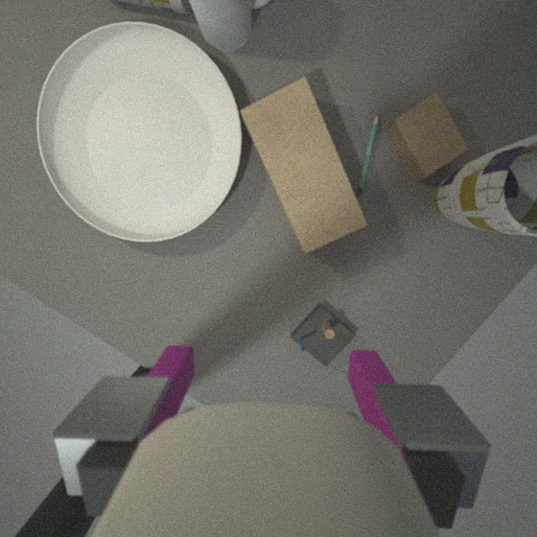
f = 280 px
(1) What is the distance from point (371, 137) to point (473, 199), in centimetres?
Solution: 15.8
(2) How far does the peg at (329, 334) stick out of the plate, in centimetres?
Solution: 3.1
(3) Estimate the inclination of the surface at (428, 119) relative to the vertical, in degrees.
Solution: 90
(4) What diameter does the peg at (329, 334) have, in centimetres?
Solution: 1.3
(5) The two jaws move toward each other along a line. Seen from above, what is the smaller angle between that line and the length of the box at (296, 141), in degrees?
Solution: 64
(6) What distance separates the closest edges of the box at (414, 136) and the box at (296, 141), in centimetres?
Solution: 8.5
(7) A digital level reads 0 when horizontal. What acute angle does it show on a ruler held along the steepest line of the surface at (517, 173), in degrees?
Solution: 83
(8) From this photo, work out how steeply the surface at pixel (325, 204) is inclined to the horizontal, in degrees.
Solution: 0
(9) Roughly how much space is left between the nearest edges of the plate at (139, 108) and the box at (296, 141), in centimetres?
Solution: 0.4
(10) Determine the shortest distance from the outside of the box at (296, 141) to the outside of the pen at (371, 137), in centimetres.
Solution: 1.6
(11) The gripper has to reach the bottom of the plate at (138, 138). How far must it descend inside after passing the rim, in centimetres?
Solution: 3.1
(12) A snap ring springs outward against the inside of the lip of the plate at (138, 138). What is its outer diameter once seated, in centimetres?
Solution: 26.6
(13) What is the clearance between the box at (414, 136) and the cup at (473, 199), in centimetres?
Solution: 1.4
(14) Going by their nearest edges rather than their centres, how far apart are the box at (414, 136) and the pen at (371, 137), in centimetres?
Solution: 1.1
